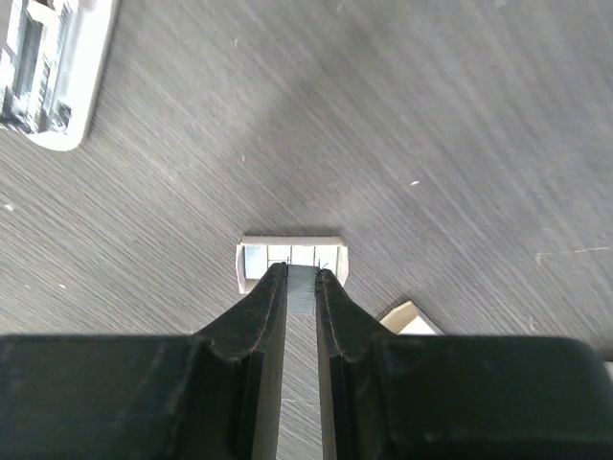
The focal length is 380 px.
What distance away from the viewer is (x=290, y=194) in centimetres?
20.0

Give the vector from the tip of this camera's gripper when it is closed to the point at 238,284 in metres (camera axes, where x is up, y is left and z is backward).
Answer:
(-0.013, 0.037, -0.066)

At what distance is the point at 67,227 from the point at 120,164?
47 millimetres

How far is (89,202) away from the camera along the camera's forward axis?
0.634 ft

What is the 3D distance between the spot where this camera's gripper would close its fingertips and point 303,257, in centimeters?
5.5

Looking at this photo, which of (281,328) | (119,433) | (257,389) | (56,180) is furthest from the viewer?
(56,180)

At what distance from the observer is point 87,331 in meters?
0.222

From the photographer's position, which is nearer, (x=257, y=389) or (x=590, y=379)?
(x=590, y=379)

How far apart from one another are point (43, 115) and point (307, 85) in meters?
0.119

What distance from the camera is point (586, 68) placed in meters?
0.186

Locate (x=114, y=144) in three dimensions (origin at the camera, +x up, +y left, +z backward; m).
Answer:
(0.042, 0.095, -0.183)

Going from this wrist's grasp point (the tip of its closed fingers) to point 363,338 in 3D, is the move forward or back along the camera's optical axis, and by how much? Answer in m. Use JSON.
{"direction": "back", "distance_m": 0.072}

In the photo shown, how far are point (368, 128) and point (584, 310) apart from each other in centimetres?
19.1

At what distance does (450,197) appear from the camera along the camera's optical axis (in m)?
0.207

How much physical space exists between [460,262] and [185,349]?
8.35 inches

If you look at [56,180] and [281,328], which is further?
[56,180]

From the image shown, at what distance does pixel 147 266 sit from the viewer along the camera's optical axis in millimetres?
209

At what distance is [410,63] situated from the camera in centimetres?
17.9

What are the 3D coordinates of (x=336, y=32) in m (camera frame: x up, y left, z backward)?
(0.091, -0.013, -0.172)

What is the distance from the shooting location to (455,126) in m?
0.192

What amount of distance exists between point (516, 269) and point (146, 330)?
0.228 metres

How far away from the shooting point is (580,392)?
3.1cm

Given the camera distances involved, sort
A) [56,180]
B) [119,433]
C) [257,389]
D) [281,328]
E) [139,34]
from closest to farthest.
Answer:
[119,433] < [257,389] < [281,328] < [139,34] < [56,180]

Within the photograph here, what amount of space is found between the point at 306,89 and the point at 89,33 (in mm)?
96

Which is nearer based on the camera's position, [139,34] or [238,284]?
[139,34]

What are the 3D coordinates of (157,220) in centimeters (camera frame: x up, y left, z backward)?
(0.5, 8.0, -20.0)

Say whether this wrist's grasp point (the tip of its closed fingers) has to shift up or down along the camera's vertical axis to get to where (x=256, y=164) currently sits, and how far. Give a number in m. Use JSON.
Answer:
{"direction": "up", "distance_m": 0.051}
